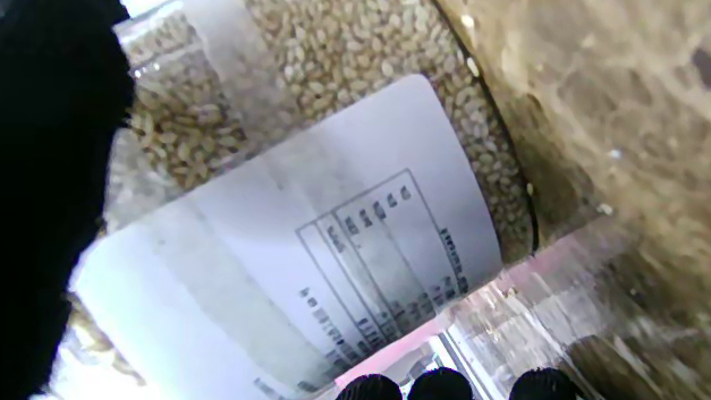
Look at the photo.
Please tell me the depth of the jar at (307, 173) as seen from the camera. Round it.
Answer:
Around 0.09 meters.
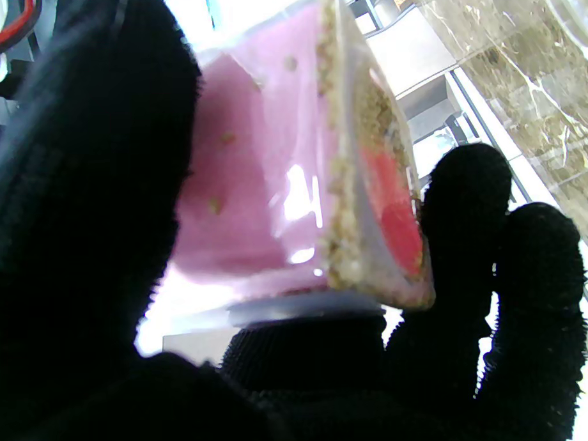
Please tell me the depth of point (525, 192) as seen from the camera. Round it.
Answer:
Around 0.57 meters.
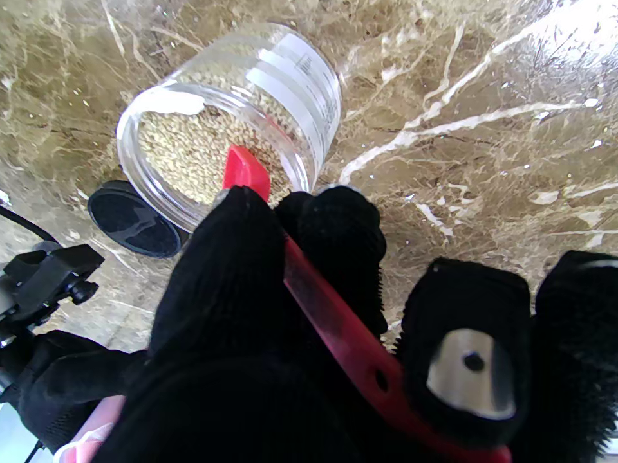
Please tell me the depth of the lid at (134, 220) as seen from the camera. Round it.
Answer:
Around 0.33 meters.
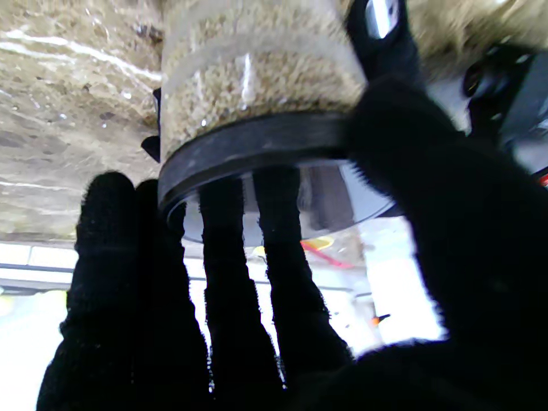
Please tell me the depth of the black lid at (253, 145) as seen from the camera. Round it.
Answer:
Around 0.07 meters.
